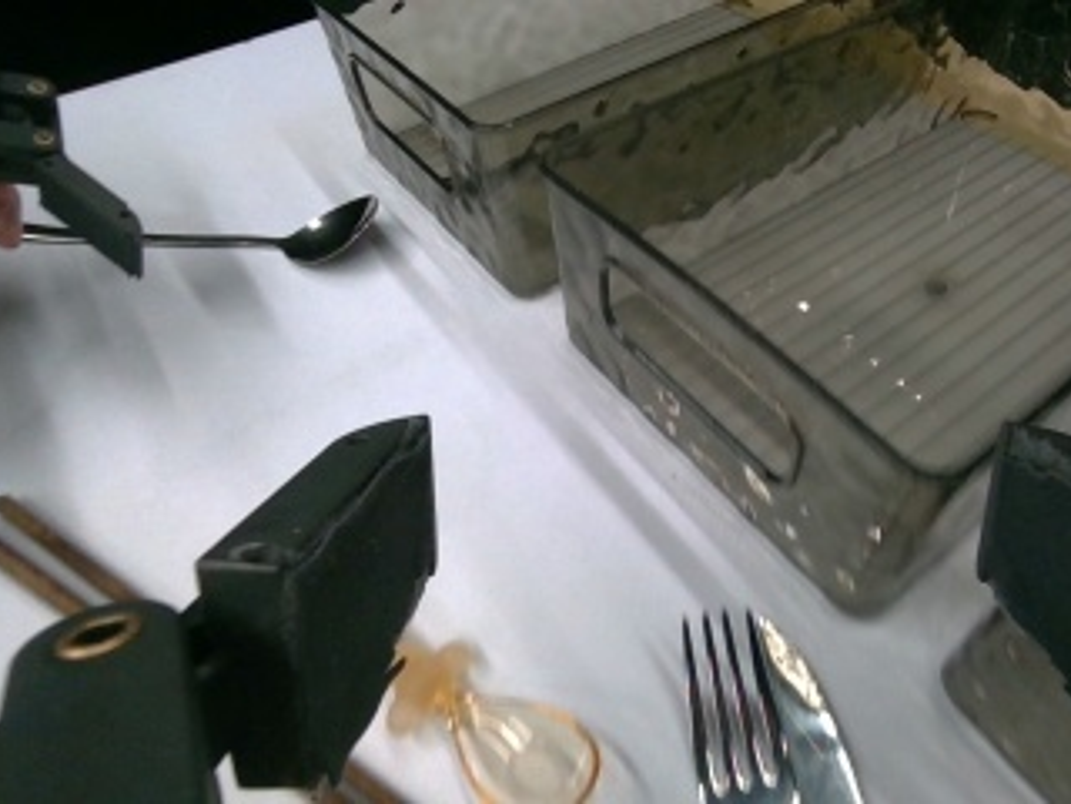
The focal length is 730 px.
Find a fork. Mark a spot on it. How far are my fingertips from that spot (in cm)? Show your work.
Where the fingertips would meet: pixel (692, 444), depth ~ 11.2 cm
Fork: pixel (764, 711), depth ~ 18.9 cm
Ahead = object depth - fingertip depth = 18.9 - 11.2 = 7.7 cm
Right of the fingertips ~ 2.5 cm
Down from the fingertips ~ 7.4 cm
Straight-line distance = sqrt(ahead**2 + right**2 + down**2) = sqrt(7.7**2 + 2.5**2 + 7.4**2) = 11.0 cm
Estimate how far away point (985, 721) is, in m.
0.180
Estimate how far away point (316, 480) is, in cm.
7.4
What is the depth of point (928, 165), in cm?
34.0
